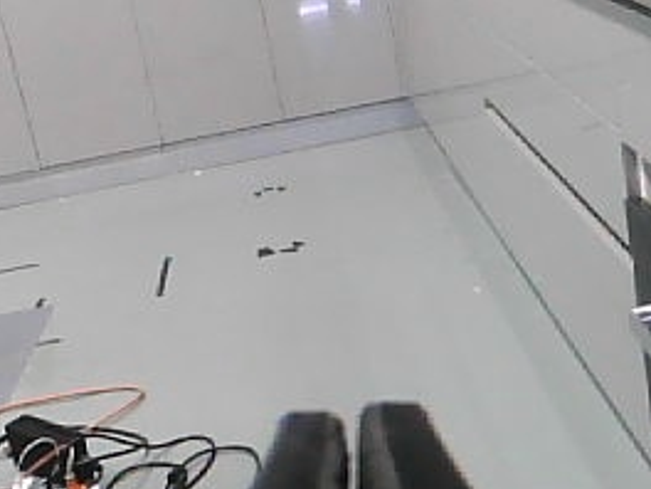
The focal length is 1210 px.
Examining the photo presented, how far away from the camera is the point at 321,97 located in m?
3.910

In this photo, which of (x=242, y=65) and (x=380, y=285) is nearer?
(x=380, y=285)

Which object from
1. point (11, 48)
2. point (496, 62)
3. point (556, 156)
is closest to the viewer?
point (556, 156)

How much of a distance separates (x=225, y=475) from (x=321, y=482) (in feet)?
6.684

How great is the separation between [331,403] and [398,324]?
0.329 metres

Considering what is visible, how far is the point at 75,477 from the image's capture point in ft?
6.919

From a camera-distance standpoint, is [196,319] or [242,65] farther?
[242,65]

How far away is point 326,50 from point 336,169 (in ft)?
1.421

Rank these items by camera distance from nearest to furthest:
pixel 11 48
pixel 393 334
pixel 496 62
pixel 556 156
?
pixel 556 156, pixel 496 62, pixel 393 334, pixel 11 48

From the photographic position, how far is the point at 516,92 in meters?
2.075

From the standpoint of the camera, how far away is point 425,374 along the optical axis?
229.9cm

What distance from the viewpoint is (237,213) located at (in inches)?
135.52

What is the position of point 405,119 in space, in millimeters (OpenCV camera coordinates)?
(264, -409, 3975)

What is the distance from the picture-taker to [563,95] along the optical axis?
5.670 ft

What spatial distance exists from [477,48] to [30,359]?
1.202m

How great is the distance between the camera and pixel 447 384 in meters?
2.249

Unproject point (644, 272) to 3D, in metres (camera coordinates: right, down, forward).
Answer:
(0.401, 0.036, 1.525)

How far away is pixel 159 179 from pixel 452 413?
2008 millimetres

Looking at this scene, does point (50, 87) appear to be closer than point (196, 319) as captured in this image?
No

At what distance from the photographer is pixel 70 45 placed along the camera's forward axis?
148.24 inches

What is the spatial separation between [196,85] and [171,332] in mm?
1332

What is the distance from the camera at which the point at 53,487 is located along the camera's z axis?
2.101 metres

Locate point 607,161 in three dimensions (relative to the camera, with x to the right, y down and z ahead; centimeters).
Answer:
(36.8, -10.8, 157.7)
